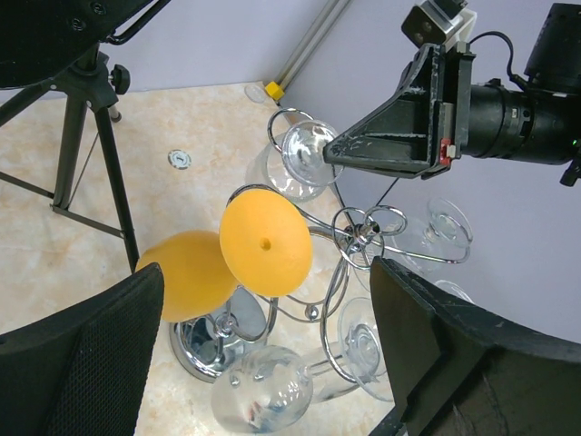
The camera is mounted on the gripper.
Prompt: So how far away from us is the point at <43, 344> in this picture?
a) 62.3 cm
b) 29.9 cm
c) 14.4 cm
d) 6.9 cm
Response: d

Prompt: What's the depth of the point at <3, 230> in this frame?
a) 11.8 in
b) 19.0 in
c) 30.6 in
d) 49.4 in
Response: b

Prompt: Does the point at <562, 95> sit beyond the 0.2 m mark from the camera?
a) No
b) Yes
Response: b

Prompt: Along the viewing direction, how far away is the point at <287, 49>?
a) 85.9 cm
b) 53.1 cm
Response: a

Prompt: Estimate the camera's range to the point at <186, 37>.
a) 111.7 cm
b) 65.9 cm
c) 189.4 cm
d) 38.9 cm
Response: b

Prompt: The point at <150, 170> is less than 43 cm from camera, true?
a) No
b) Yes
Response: a

